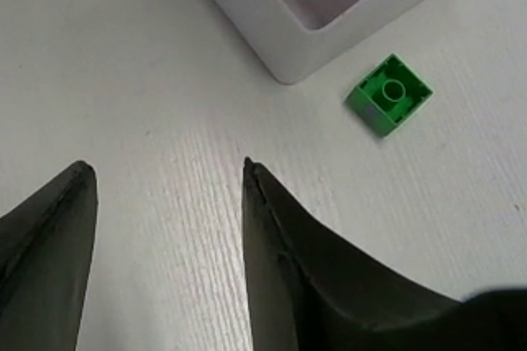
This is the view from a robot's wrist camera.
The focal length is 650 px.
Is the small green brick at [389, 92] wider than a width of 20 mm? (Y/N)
Y

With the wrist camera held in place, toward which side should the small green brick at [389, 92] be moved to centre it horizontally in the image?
Left

